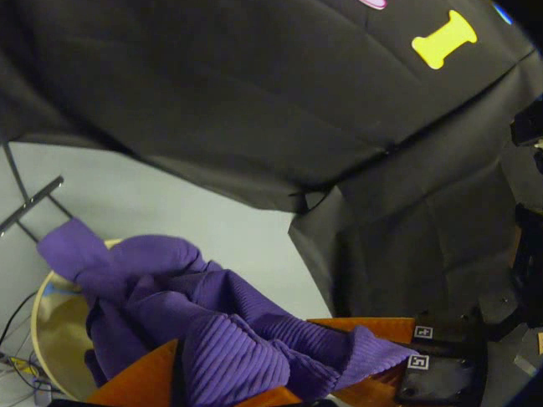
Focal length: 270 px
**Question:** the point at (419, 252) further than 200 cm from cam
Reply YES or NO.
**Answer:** NO

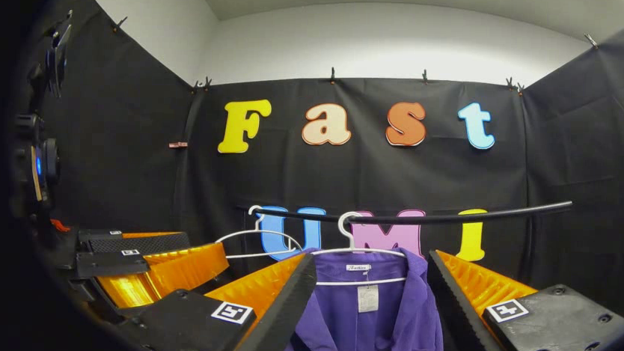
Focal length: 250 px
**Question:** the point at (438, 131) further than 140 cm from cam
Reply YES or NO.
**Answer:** NO

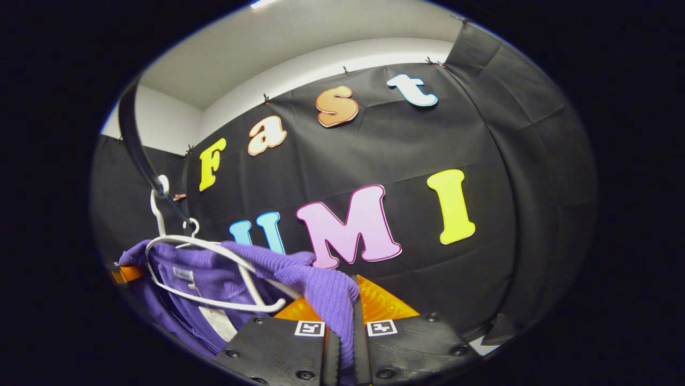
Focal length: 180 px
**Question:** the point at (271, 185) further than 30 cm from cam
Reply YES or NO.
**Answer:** YES

